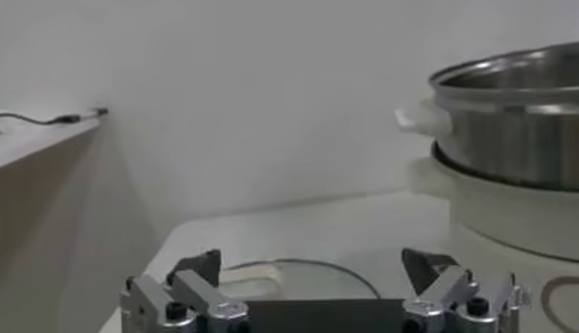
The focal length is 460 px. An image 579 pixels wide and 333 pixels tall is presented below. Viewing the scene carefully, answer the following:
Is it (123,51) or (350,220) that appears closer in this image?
(350,220)

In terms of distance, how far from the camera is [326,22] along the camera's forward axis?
28.35 inches

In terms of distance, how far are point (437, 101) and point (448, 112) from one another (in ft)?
0.072

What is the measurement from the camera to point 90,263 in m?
0.878

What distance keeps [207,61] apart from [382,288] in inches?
18.05

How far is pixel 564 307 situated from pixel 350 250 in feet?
0.977

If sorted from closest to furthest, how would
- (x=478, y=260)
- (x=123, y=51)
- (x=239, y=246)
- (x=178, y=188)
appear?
(x=478, y=260)
(x=239, y=246)
(x=123, y=51)
(x=178, y=188)

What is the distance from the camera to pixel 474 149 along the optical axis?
37.1 cm

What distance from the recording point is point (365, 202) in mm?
760

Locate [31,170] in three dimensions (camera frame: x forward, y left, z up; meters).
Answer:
(0.832, 0.477, -0.008)

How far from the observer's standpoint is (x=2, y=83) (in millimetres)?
790

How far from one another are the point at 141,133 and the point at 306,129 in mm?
289

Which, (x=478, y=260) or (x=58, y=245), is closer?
(x=478, y=260)

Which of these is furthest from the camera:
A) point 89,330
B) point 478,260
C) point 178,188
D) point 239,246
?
point 89,330

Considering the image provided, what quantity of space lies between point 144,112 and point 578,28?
0.711 m

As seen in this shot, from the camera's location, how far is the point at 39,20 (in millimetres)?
753

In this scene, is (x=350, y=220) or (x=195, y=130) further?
(x=195, y=130)

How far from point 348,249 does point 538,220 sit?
305 millimetres

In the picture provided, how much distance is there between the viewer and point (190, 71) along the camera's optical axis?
0.759m

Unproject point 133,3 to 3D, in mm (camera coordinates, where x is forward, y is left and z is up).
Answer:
(734, 256, 266)

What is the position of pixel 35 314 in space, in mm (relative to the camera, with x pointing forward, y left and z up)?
(922, 517, -300)

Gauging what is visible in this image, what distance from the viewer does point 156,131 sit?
0.793 metres

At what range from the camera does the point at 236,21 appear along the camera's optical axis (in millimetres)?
730
